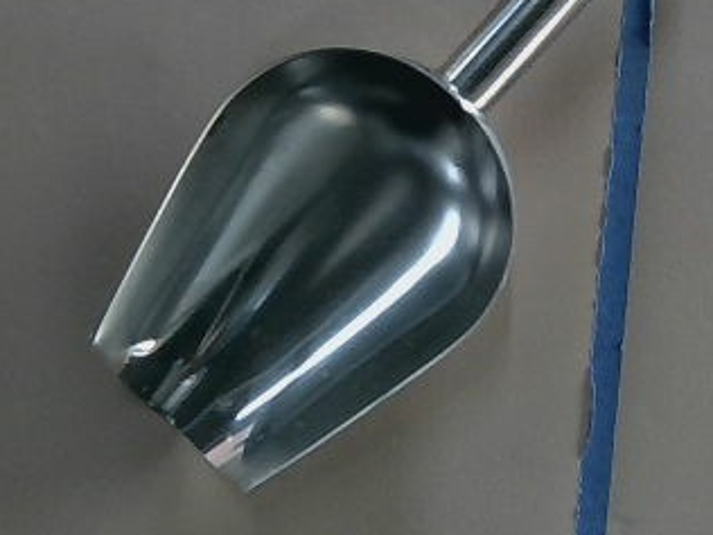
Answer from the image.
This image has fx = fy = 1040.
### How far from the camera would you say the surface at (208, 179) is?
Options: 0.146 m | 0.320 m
0.320 m

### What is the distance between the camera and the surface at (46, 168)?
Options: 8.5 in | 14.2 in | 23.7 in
14.2 in

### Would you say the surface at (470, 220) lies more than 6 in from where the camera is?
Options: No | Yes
Yes

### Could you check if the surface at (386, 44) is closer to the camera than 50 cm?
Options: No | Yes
Yes

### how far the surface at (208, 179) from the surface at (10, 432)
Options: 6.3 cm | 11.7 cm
11.7 cm

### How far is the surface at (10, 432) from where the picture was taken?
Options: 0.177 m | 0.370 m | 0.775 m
0.370 m

